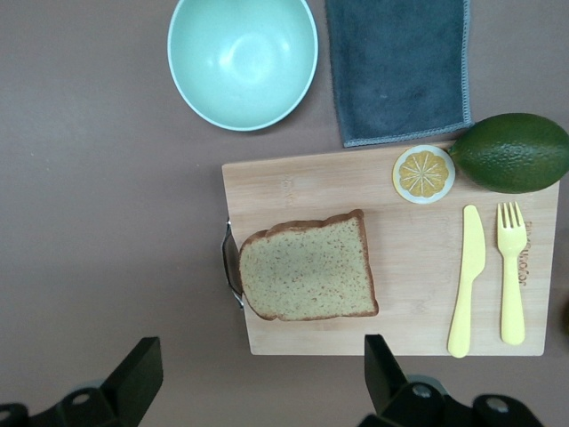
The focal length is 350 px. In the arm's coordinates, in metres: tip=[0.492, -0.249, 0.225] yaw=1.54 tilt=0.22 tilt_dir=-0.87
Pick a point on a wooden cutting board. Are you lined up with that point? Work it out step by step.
Wooden cutting board: at (413, 239)
Going straight down, the gripper lands at: (307, 219)
Gap right in the image ≈ 0.111 m
Gap up in the image ≈ -0.020 m
Image right, in the arm's axes = (cos(yaw), sin(yaw)) = (cos(1.54), sin(1.54)) = (0.031, 1.000)
Image up, in the arm's axes = (-sin(yaw), cos(yaw)) = (-1.000, 0.031)
Move = gap right · image right + gap up · image up = 0.111 · (0.031, 1.000) + (-0.020) · (-1.000, 0.031) = (0.023, 0.110) m
Goal = tip + move = (0.492, -0.249) + (0.023, 0.110) = (0.515, -0.139) m
Distance to move = √(0.023² + 0.110²) = 0.112 m
Lined up (within 0.02 m)? 0.112 ≥ 0.02, so no
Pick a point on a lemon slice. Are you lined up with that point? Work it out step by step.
Lemon slice: at (423, 171)
Going straight down, the gripper lands at: (307, 219)
Gap right in the image ≈ 0.112 m
Gap up in the image ≈ 0.052 m
Image right, in the arm's axes = (cos(yaw), sin(yaw)) = (cos(1.54), sin(1.54)) = (0.031, 1.000)
Image up, in the arm's axes = (-sin(yaw), cos(yaw)) = (-1.000, 0.031)
Move = gap right · image right + gap up · image up = 0.112 · (0.031, 1.000) + 0.052 · (-1.000, 0.031) = (-0.049, 0.114) m
Goal = tip + move = (0.492, -0.249) + (-0.049, 0.114) = (0.443, -0.135) m
Distance to move = √((-0.049)² + 0.114²) = 0.124 m
Lined up (within 0.02 m)? 0.124 ≥ 0.02, so no
